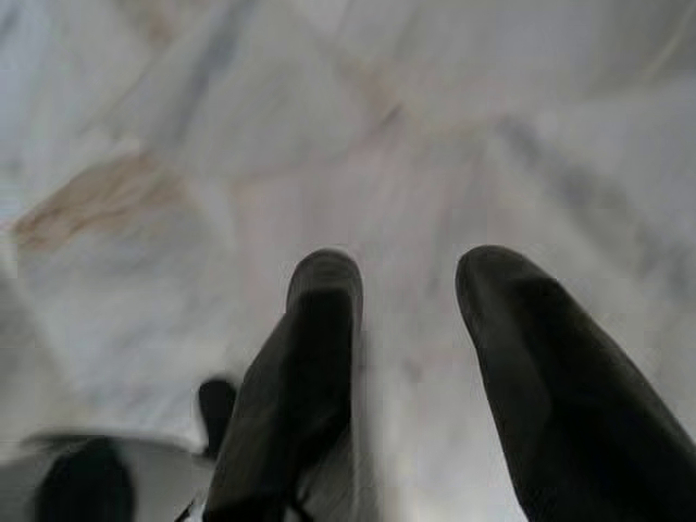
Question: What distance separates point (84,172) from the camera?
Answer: Depth: 66.9 centimeters.

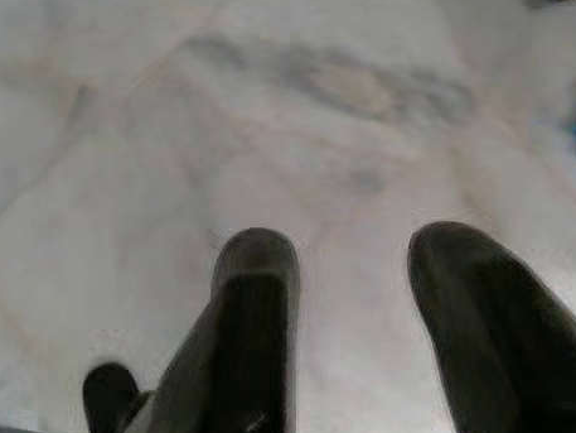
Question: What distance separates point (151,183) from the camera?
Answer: Depth: 64.1 centimeters.

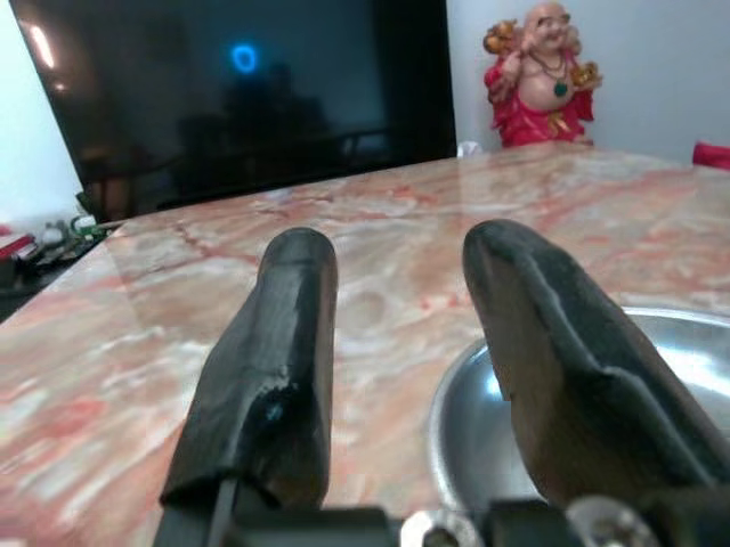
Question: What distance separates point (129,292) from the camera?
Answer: Depth: 49.9 centimeters.

